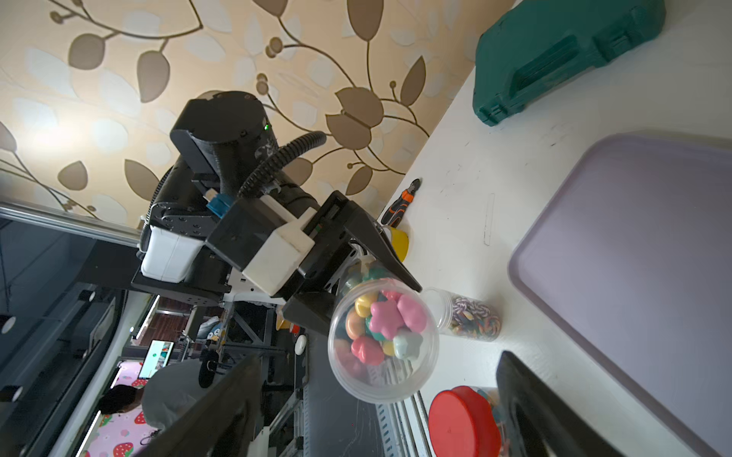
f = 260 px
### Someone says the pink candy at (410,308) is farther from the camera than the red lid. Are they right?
no

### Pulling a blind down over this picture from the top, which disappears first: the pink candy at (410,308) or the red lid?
the pink candy

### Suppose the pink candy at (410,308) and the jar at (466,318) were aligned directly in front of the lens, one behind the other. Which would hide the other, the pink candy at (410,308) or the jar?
the pink candy

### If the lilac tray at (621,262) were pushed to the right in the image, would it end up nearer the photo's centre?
no

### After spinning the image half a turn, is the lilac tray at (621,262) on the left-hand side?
yes

